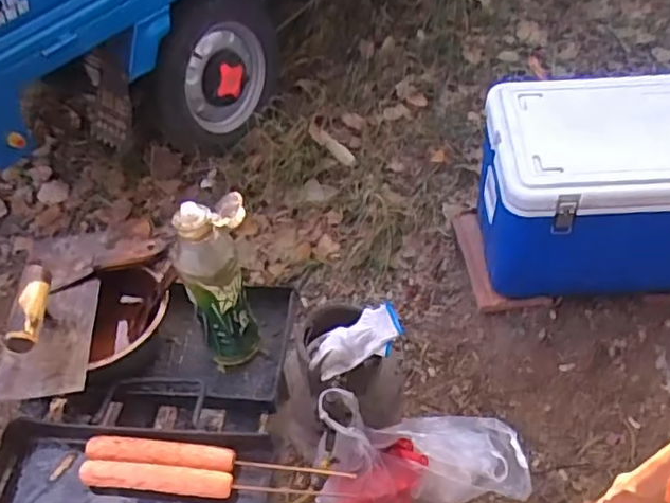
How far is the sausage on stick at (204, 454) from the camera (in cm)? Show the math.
Edge pixels: (85, 449), (352, 474)
Physical span ≈ 28.8 cm
Span in the image = √((352 − 85)² + (474 − 449)²) = 268 px
Focal length ≈ 650 px
Depth = focal length × physical span / span in the image = 650 × 28.8 / 268 = 69.9 cm
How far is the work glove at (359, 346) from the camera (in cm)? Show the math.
Edge pixels: (308, 361), (400, 323)
Physical span ≈ 18.1 cm
Span in the image = √((400 − 308)² + (361 − 323)²) = 100 px
Depth = focal length × physical span / span in the image = 650 × 18.1 / 100 = 117.7 cm
